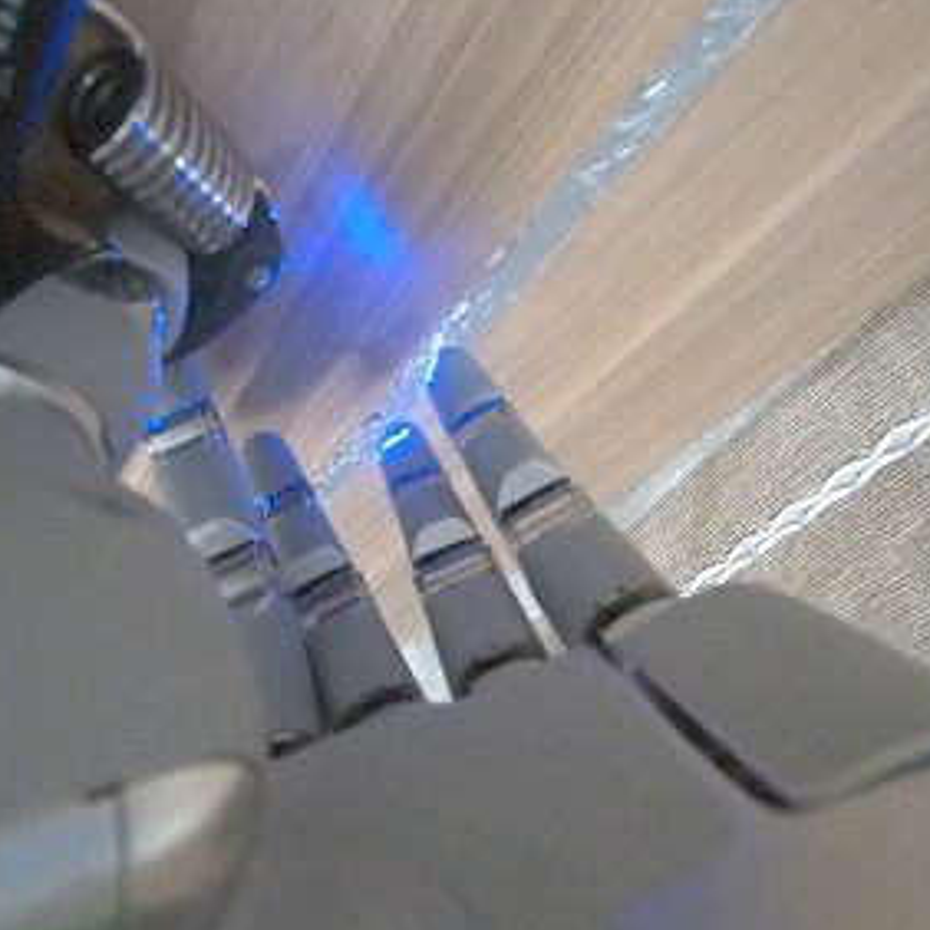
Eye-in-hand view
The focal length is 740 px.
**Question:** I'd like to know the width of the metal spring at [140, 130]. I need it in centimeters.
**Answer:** approx. 1.5 cm

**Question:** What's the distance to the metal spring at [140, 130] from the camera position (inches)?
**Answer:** approx. 3.6 in

